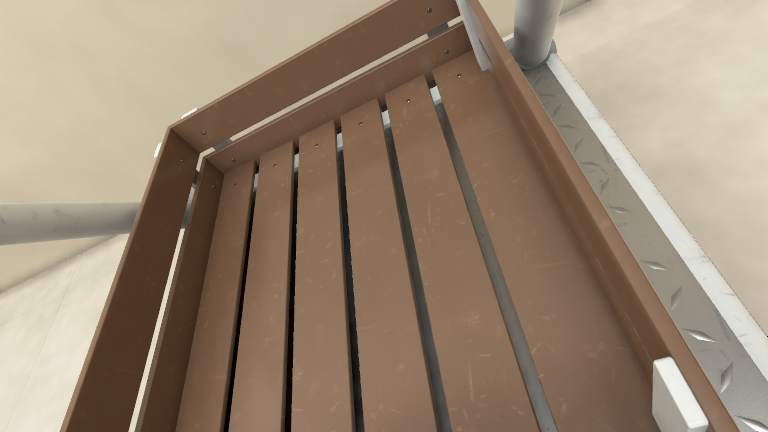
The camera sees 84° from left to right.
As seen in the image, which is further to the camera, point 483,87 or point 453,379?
point 483,87

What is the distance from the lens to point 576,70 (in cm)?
79.8

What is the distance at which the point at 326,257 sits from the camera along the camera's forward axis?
457mm

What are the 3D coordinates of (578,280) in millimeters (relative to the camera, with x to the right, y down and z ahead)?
(147, 49, 322)

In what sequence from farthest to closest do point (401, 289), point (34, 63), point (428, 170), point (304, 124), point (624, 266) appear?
point (34, 63)
point (304, 124)
point (428, 170)
point (401, 289)
point (624, 266)

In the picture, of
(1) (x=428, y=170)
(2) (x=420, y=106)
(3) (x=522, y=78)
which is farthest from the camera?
(2) (x=420, y=106)

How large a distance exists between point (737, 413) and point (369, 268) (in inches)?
11.34

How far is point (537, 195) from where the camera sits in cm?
38.0

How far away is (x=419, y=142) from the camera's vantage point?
49.2cm

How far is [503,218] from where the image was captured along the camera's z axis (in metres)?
0.383

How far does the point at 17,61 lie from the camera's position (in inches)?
33.64

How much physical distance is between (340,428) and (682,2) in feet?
2.994

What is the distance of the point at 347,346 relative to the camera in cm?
38.4

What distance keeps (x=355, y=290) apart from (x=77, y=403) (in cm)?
24.6

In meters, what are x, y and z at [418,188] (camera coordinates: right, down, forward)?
(0.037, -0.029, 0.452)

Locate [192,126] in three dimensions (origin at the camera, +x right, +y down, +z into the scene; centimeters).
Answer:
(-26.3, -12.3, 58.5)

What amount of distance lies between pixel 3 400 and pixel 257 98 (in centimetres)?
110.2

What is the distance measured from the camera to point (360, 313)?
39.6cm

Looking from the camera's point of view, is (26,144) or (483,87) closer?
(483,87)

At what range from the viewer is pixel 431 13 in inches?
19.87

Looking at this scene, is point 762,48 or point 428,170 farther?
point 762,48

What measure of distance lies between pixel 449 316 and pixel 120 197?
1.122 meters

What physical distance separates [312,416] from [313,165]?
12.33 inches
